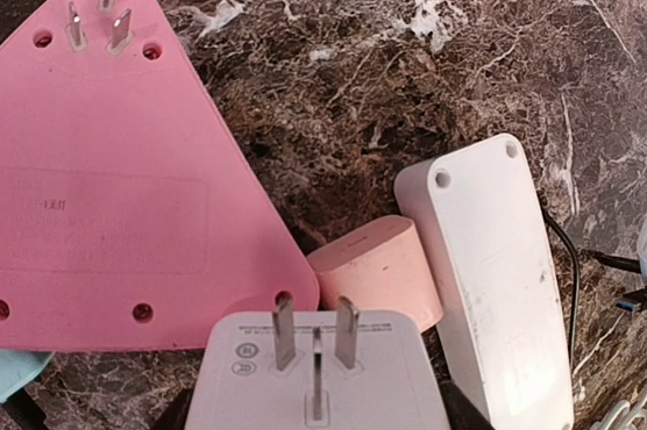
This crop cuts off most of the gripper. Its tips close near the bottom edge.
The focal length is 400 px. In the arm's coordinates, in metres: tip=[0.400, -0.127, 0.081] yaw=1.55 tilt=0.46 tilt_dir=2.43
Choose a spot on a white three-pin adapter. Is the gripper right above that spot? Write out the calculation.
White three-pin adapter: pixel (319, 384)
Where the gripper would land: (272, 322)
Offset right in the image ≈ -0.006 m, ignoring height (the point only appears right of the landing spot because of the viewpoint)
Offset up in the image ≈ 0.020 m, ignoring height (the point only appears below the landing spot because of the viewpoint)
Image right, in the arm's axes = (cos(yaw), sin(yaw)) = (cos(1.55), sin(1.55)) = (0.021, 1.000)
Image up, in the arm's axes = (-sin(yaw), cos(yaw)) = (-1.000, 0.021)
Move = offset right × image right + offset up × image up = -0.006 × (0.021, 1.000) + 0.020 × (-1.000, 0.021) = (-0.020, -0.006) m
Goal = tip + move = (0.400, -0.127) + (-0.020, -0.006) = (0.380, -0.133) m
Distance to move = √((-0.020)² + (-0.006)²) = 0.021 m
Lined up (within 0.02 m)? 0.021 ≥ 0.02, so no
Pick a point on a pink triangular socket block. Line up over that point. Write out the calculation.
Pink triangular socket block: pixel (90, 185)
Where the gripper would land: (272, 322)
Offset right in the image ≈ -0.058 m
Offset up in the image ≈ 0.058 m
Image right, in the arm's axes = (cos(yaw), sin(yaw)) = (cos(1.55), sin(1.55)) = (0.021, 1.000)
Image up, in the arm's axes = (-sin(yaw), cos(yaw)) = (-1.000, 0.021)
Move = offset right × image right + offset up × image up = -0.058 × (0.021, 1.000) + 0.058 × (-1.000, 0.021) = (-0.059, -0.057) m
Goal = tip + move = (0.400, -0.127) + (-0.059, -0.057) = (0.341, -0.184) m
Distance to move = √((-0.059)² + (-0.057)²) = 0.082 m
Lined up to begin with (within 0.02 m)? 0.082 ≥ 0.02, so no
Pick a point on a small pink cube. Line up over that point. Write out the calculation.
Small pink cube: pixel (375, 266)
Where the gripper would land: (272, 322)
Offset right in the image ≈ 0.031 m
Offset up in the image ≈ 0.028 m
Image right, in the arm's axes = (cos(yaw), sin(yaw)) = (cos(1.55), sin(1.55)) = (0.021, 1.000)
Image up, in the arm's axes = (-sin(yaw), cos(yaw)) = (-1.000, 0.021)
Move = offset right × image right + offset up × image up = 0.031 × (0.021, 1.000) + 0.028 × (-1.000, 0.021) = (-0.027, 0.032) m
Goal = tip + move = (0.400, -0.127) + (-0.027, 0.032) = (0.373, -0.095) m
Distance to move = √((-0.027)² + 0.032²) = 0.042 m
Lined up to begin with (within 0.02 m)? 0.042 ≥ 0.02, so no
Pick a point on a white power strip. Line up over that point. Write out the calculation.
White power strip: pixel (492, 288)
Where the gripper would land: (272, 322)
Offset right in the image ≈ 0.078 m
Offset up in the image ≈ 0.016 m
Image right, in the arm's axes = (cos(yaw), sin(yaw)) = (cos(1.55), sin(1.55)) = (0.021, 1.000)
Image up, in the arm's axes = (-sin(yaw), cos(yaw)) = (-1.000, 0.021)
Move = offset right × image right + offset up × image up = 0.078 × (0.021, 1.000) + 0.016 × (-1.000, 0.021) = (-0.014, 0.078) m
Goal = tip + move = (0.400, -0.127) + (-0.014, 0.078) = (0.386, -0.049) m
Distance to move = √((-0.014)² + 0.078²) = 0.079 m
Lined up to begin with (within 0.02 m)? 0.079 ≥ 0.02, so no
